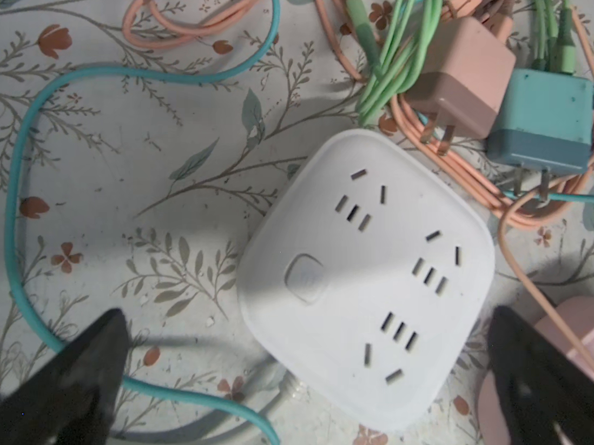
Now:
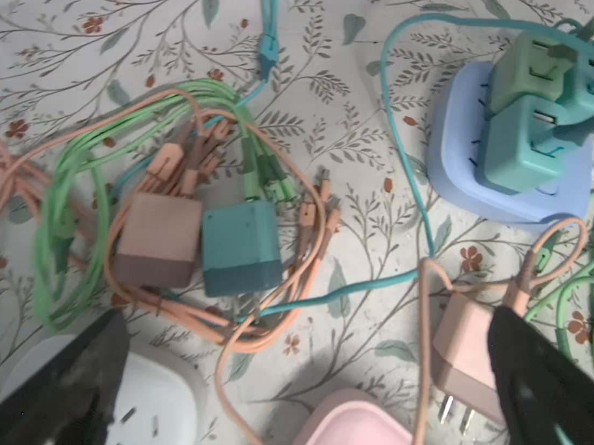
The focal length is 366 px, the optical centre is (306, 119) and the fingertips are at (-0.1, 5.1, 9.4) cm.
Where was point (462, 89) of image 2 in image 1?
out of view
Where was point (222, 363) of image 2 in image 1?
[502, 225]
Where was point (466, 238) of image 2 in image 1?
out of view
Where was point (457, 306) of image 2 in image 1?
out of view
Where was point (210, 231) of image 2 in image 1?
[523, 91]
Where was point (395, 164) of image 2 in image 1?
out of view
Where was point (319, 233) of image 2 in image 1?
out of view
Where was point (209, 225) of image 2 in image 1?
[523, 84]
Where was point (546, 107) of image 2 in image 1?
out of view
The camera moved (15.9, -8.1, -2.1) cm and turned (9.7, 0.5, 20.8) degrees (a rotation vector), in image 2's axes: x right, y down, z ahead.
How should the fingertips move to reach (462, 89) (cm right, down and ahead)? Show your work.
In image 1: out of view, so can't triangulate
Estimated depth ≈ 25.4 cm
Right of the camera = (x − centre x) × depth ÷ focal length = (462 − 306) × 25.4 ÷ 366 = 10.8 cm
Down from the camera = (y − centre y) × depth ÷ focal length = (89 − 119) × 25.4 ÷ 366 = -2.1 cm
Offset = (right, down, depth) − fingertips = (10.8, -2.1, 25.4) − (-0.1, 5.1, 9.4) = (10.9, -7.2, 16.0) cm
Is that point where the fingertips would close? no
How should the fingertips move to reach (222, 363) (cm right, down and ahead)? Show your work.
In image 1: (502, 225)
Lens distortion: small
Corrected for the turn = (502, 225) rotated by (-9.7, -0.5, -20.8) degrees = (544, 212)
Disparity in x = 544 − 222 = 322 px
Pixels from centre = 544 − 306 = 238 px
Depth = (focal length × move right − pixels from centre × move ahead) ÷ disparity = (366 × 15.9 − 238 × (-2.1)) ÷ 322 = (5819.4 − (-499.8)) ÷ 322 = 6319.2 ÷ 322 = 19.6 cm
Right of the camera ≈ -4.5 cm
Down from the camera ≈ 12.2 cm
Offset = (right, down, depth) − fingertips = (-4.5, 12.2, 19.6) − (-0.1, 5.1, 9.4) = (-4.4, 7.1, 10.2) cm
Is that point where the fingertips would close? no
